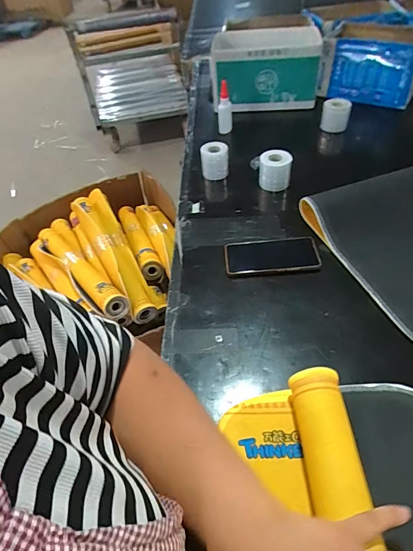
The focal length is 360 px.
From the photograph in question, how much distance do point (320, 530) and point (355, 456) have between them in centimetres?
8.2

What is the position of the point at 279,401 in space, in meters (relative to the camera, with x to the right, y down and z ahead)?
(0.093, 0.160, 0.458)

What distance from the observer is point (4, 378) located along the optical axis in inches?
7.23

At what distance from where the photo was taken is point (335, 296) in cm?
59.1

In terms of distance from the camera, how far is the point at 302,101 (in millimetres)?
1032

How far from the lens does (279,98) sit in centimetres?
102.5

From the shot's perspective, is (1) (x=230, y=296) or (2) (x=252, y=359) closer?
(2) (x=252, y=359)

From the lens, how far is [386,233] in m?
0.652

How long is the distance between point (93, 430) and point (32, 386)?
6.8 cm

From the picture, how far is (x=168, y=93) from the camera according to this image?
2.627 m

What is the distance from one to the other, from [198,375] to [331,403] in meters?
0.197

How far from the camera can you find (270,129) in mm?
1091

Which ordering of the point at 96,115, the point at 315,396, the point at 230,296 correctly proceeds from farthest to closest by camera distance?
1. the point at 96,115
2. the point at 230,296
3. the point at 315,396

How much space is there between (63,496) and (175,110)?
278.3 centimetres

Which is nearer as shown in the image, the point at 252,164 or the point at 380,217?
the point at 380,217

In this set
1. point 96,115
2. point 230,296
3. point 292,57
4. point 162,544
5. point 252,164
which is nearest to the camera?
point 162,544

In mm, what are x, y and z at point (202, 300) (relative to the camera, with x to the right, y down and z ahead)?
(-6, 42, 614)

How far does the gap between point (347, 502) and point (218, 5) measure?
258.5 cm

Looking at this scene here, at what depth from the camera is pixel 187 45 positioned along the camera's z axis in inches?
58.95

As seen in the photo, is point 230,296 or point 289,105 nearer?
point 230,296

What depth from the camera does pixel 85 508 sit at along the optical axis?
0.190 metres

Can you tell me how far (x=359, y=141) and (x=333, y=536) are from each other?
1.013 m

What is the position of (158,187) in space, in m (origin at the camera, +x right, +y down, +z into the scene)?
(-0.176, -0.323, 1.321)
